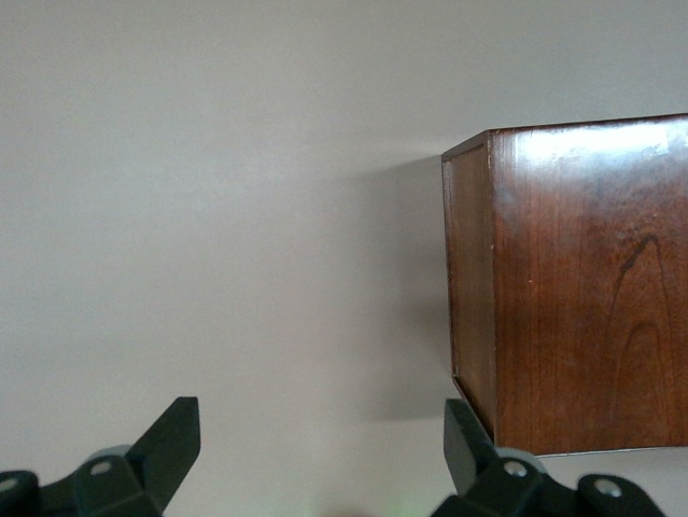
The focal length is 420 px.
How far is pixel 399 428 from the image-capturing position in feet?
2.169

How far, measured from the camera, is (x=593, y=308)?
41.7cm

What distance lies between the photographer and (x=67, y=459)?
0.679 m

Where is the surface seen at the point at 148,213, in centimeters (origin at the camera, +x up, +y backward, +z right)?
(6.7, -62.7, -29.4)

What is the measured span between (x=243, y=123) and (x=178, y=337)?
0.342 m

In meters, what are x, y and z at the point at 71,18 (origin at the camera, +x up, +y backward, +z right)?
(0.340, -0.595, -0.386)

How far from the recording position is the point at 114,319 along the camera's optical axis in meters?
0.648

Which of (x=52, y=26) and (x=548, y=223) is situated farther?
(x=52, y=26)

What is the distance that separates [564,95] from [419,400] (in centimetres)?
50.1

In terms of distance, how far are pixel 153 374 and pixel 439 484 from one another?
0.495m

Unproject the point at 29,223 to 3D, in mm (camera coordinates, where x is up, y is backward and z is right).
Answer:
(53, -632, -477)

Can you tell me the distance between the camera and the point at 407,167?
61.0cm

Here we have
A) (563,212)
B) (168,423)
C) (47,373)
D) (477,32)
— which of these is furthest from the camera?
(47,373)

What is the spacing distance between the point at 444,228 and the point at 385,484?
16.71 inches

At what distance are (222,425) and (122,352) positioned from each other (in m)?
0.196

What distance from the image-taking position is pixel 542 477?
100 mm

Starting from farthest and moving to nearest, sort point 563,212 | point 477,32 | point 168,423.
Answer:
point 477,32 → point 563,212 → point 168,423

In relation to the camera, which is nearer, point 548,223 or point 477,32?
point 548,223

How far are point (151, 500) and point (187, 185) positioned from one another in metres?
0.591

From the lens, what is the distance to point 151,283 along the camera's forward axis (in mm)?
640

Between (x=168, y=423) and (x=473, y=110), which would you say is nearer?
(x=168, y=423)

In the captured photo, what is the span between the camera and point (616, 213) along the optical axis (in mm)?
405

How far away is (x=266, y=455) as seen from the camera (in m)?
0.672
